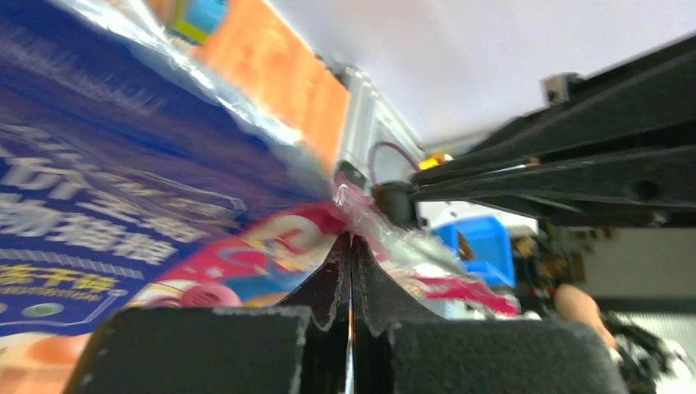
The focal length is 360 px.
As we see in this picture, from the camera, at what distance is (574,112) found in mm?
131

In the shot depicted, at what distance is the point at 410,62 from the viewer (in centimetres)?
67.1

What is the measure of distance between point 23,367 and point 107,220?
0.412 ft

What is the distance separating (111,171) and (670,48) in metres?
0.193

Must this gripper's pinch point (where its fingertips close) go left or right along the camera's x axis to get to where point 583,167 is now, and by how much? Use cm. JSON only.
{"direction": "right", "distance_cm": 8.6}

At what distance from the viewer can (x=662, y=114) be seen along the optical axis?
118 millimetres

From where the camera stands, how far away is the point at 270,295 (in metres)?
0.180

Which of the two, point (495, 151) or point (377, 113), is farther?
point (377, 113)

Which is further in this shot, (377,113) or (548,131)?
(377,113)

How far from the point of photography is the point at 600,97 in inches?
4.98

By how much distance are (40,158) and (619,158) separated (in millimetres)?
187

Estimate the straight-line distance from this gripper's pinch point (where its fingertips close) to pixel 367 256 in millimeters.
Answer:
34

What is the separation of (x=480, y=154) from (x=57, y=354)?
236mm

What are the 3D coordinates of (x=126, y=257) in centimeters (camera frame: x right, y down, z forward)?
(-9.8, 2.4, 15.1)

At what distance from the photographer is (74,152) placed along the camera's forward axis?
0.091 metres

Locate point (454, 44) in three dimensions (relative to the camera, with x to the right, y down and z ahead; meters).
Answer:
(0.176, -0.274, 0.622)

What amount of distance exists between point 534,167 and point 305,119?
0.454 meters

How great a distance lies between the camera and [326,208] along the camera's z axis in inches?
4.86

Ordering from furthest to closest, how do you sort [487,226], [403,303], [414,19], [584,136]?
[487,226], [414,19], [584,136], [403,303]

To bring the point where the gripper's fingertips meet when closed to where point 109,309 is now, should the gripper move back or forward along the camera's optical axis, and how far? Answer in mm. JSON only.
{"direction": "forward", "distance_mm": 25}

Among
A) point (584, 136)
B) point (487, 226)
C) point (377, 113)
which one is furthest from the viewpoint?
point (487, 226)

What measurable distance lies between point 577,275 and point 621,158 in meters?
4.396

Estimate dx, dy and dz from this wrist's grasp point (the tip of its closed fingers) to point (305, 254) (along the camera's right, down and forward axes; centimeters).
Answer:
(-2.0, 0.6, 0.4)

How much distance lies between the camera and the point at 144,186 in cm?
10.7

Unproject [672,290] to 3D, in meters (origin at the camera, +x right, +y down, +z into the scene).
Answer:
(3.069, 0.873, 3.385)

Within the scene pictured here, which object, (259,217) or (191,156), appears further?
(259,217)

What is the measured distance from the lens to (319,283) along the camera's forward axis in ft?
0.304
